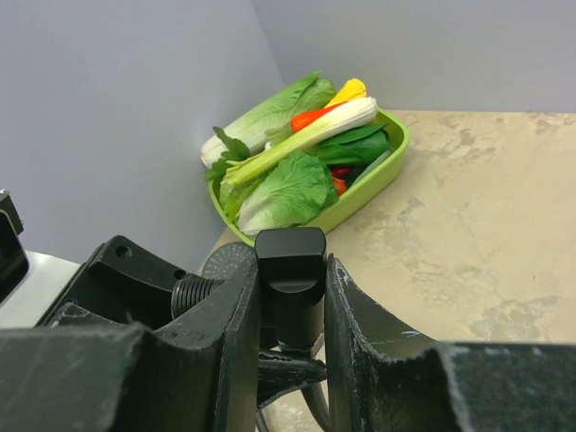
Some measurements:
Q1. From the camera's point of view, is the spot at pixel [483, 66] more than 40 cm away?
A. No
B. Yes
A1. B. Yes

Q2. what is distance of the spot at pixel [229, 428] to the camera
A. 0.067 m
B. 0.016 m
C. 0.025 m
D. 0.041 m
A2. A. 0.067 m

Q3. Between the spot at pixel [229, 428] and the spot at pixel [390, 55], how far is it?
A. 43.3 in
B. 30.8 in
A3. B. 30.8 in

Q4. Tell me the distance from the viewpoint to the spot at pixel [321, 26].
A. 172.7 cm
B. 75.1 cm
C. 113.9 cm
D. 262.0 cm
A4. B. 75.1 cm

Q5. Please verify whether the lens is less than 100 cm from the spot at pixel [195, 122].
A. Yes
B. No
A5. A. Yes

